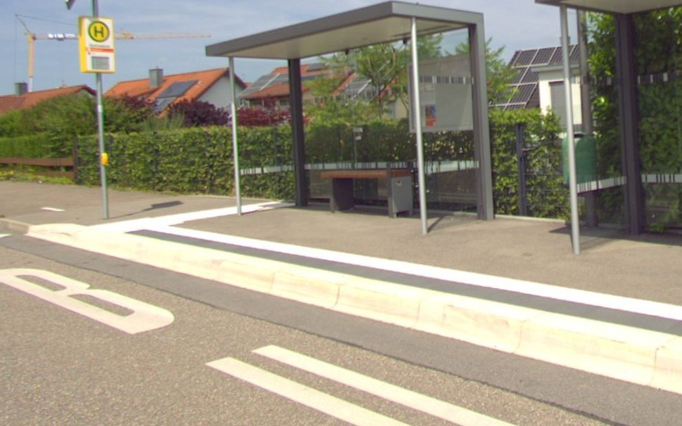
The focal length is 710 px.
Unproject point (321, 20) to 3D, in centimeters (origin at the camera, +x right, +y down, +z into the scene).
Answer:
(-24, -228, 868)

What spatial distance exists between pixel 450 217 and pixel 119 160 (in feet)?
38.9

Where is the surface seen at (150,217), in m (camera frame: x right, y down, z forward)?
(-3.00, 0.03, 12.30)

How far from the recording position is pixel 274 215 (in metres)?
11.3

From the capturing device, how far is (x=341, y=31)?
353 inches

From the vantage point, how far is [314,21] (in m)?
9.17

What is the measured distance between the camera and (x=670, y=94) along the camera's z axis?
6.99 meters

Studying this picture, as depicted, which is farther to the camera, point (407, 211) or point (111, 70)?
point (111, 70)

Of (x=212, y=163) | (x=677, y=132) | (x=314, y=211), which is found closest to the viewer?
(x=677, y=132)

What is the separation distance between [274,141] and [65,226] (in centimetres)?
367

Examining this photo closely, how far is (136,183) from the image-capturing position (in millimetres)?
18406

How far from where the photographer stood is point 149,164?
18.0 meters

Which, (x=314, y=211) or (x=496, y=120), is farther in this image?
(x=314, y=211)

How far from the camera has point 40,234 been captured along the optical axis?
11982 millimetres

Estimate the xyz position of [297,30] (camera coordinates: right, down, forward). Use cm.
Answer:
(-55, -226, 915)

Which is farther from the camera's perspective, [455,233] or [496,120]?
[496,120]

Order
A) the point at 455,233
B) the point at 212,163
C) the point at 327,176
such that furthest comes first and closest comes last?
the point at 212,163
the point at 327,176
the point at 455,233

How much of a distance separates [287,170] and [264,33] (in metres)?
2.82

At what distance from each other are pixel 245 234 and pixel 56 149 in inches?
566

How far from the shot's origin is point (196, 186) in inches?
638

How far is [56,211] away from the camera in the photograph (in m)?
15.0

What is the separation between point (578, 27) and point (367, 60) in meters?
5.36

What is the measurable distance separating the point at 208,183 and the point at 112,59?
13.1 ft
